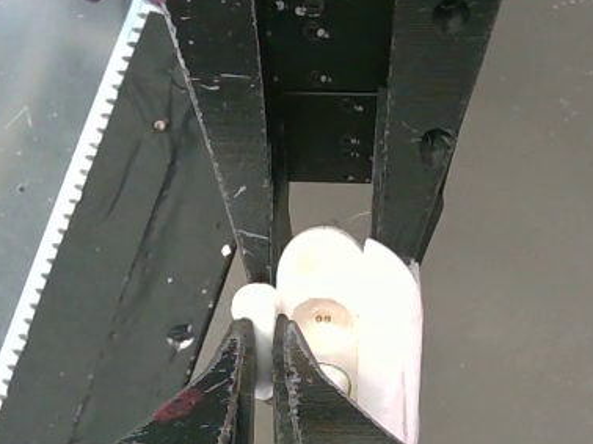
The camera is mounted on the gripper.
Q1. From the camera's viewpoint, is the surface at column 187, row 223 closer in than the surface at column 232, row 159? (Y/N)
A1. N

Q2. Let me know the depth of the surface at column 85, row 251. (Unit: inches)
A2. 16.4 inches

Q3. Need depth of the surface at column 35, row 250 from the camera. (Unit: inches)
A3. 16.6 inches

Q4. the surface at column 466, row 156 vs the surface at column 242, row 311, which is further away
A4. The surface at column 466, row 156

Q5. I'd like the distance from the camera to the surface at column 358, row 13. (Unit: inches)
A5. 5.9 inches

